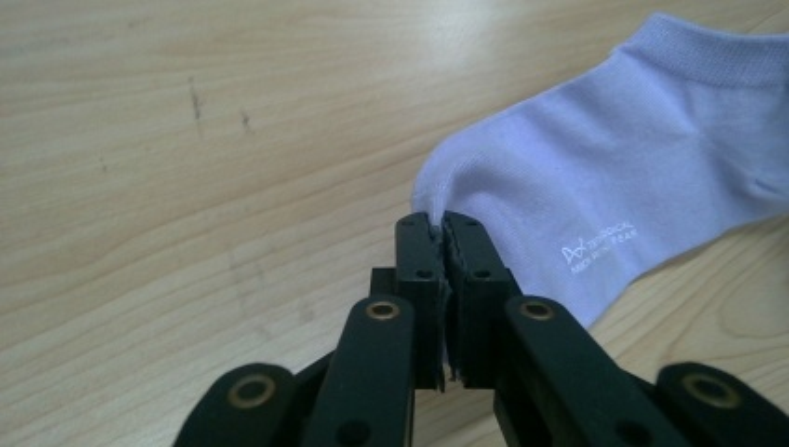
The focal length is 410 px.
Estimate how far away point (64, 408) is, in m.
0.13
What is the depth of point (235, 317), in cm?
14.8
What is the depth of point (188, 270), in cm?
15.5
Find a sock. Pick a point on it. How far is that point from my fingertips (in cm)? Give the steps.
Where the fingertips would meet: pixel (430, 230), depth ≈ 11.2 cm
Sock: pixel (622, 166), depth ≈ 15.8 cm
Forward = object depth - fingertip depth = 15.8 - 11.2 = 4.6 cm
Right of the fingertips ≈ 8.0 cm
Down from the fingertips ≈ -2.4 cm
Distance = √(forward² + right² + down²) = √(4.6² + 8.0² + (-2.4)²) = 9.5 cm
